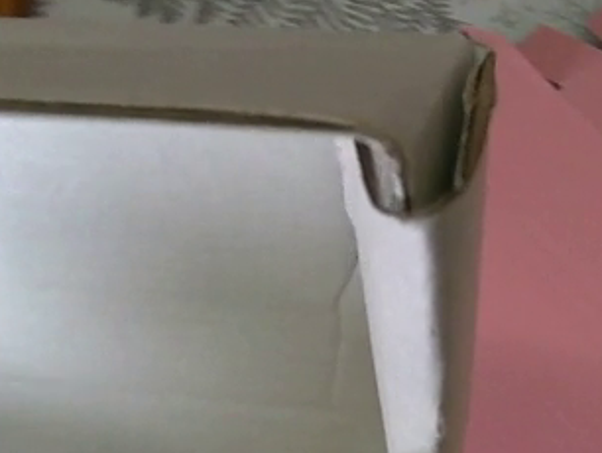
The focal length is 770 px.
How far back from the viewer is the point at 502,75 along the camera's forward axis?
0.294m

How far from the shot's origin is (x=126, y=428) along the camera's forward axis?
0.507ft

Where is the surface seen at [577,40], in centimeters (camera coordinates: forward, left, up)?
(30.2, -11.0, 7.4)

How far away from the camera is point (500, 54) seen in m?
0.296

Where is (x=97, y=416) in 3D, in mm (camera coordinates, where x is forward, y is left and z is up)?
(156, 40, -38)

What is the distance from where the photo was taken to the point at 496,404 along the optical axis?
26.5 centimetres

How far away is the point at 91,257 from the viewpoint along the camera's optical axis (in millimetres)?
147

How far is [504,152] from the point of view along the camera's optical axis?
11.31 inches

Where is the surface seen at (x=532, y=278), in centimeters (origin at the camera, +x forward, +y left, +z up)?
(27.4, -8.5, -1.9)

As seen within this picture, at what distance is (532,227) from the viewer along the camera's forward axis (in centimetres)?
27.9

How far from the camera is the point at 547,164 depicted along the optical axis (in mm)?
284

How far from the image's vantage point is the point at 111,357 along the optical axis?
0.153m
